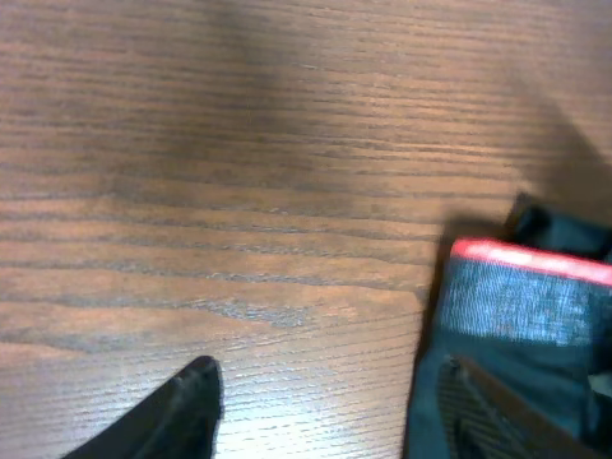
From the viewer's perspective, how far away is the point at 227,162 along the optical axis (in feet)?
0.68

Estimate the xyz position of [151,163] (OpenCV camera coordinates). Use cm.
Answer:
(-7.3, -3.1, 20.0)

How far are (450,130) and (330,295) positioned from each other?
0.391ft

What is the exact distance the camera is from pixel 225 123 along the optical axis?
210 mm

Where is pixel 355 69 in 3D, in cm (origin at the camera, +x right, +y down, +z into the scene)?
(2.7, -8.9, 22.8)

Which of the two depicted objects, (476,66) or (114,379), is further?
(476,66)

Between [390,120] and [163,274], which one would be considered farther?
[390,120]

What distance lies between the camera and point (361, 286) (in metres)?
0.22

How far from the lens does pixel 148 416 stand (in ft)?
0.22

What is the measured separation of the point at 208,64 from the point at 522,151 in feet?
0.62

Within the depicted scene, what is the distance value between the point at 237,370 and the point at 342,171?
11.3 cm

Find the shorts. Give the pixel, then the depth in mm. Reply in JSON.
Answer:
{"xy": [532, 306], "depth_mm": 211}

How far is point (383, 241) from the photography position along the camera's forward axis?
8.74 inches

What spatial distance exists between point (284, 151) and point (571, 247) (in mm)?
178

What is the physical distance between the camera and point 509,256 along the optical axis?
207 millimetres

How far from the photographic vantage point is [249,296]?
0.20m

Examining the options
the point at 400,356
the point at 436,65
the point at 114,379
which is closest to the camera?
the point at 114,379

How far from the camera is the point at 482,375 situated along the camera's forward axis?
0.256 feet
